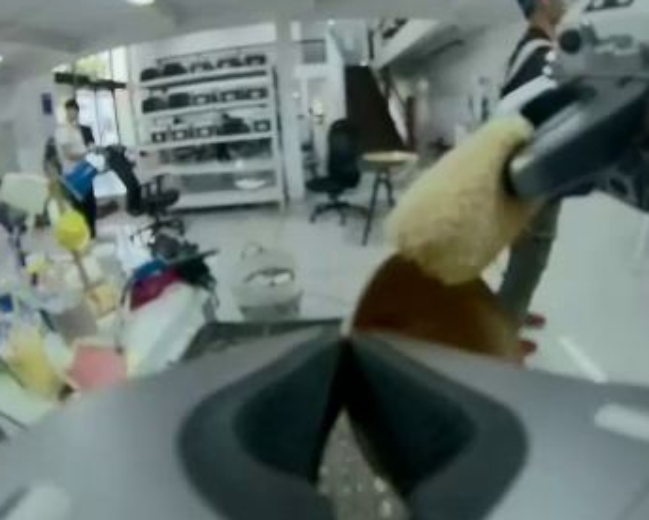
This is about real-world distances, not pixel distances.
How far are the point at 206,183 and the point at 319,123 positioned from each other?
1.869m

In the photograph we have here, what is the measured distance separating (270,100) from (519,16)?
3.884 m

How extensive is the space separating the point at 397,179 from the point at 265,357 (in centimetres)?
241.4

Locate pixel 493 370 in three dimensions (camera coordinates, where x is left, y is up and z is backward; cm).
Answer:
(-4.6, -3.3, -7.2)

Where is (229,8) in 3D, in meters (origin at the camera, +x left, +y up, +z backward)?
(1.367, 3.287, -2.755)

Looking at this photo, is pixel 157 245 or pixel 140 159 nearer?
pixel 157 245

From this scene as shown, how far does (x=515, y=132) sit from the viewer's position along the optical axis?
0.110 meters

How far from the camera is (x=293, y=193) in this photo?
149.07 inches

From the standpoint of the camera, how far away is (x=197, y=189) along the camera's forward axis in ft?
12.106

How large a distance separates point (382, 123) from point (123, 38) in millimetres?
4210

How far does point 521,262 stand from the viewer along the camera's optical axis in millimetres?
1008

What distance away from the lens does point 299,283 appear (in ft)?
4.808

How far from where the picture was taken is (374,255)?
2.454 meters

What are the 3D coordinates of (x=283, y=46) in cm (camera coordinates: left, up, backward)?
(58.5, 279.2, -303.8)

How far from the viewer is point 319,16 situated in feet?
9.420

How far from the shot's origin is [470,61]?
139.49 inches

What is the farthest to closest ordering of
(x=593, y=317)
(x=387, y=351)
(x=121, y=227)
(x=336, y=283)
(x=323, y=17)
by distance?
(x=121, y=227) → (x=323, y=17) → (x=336, y=283) → (x=593, y=317) → (x=387, y=351)

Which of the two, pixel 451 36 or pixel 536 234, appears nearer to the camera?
pixel 536 234

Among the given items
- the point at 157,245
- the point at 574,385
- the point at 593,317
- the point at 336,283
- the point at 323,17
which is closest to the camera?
the point at 574,385

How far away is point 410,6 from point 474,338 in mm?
4511

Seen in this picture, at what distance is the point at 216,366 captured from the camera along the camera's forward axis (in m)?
0.081

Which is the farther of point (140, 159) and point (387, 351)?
point (140, 159)

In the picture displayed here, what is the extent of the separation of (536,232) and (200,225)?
130.64 inches
